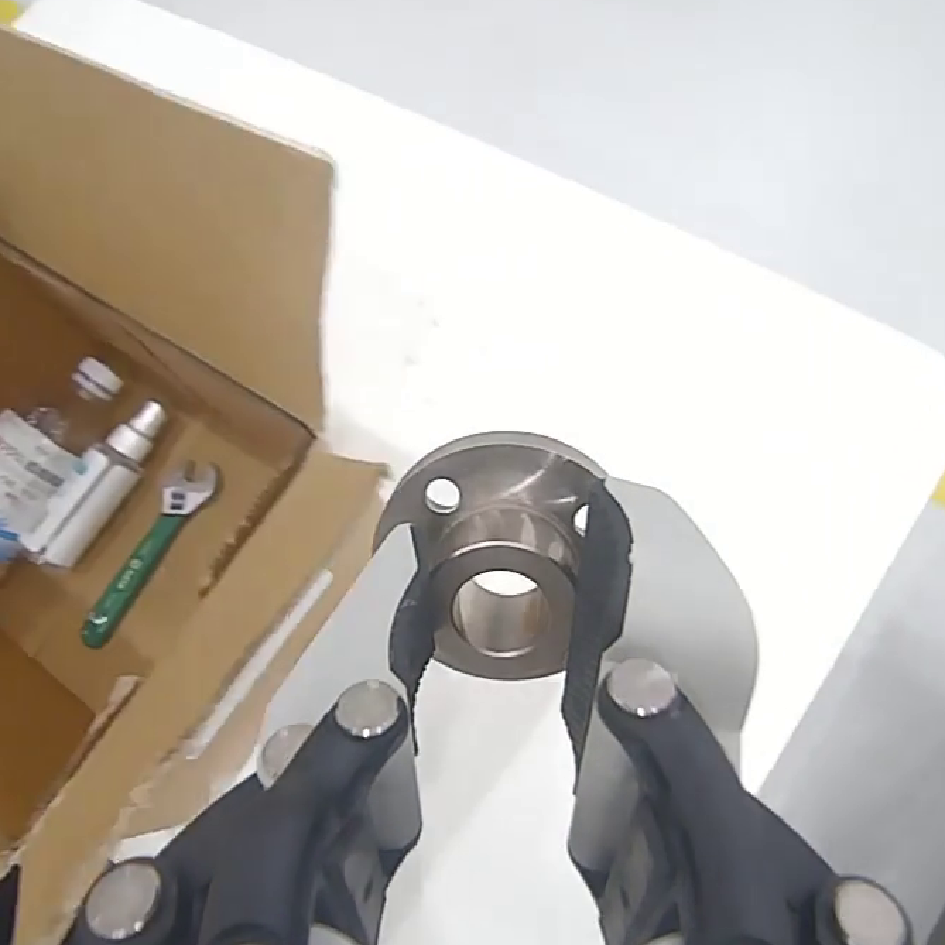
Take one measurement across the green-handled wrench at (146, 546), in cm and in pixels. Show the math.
Physical span ≈ 14.9 cm
Edges: (81, 636), (206, 464)
Apparent span = √((206 - 81)² + (636 - 464)²) = 213 px
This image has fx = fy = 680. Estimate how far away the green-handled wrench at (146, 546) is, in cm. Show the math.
Depth = focal length × physical span / apparent span = 680 × 14.9 / 213 = 47.6 cm
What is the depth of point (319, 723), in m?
0.085
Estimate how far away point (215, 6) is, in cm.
153.4
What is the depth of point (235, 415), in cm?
43.7
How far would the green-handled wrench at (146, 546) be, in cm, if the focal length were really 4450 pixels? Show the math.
Depth = focal length × physical span / apparent span = 4450 × 14.9 / 213 = 311.3 cm
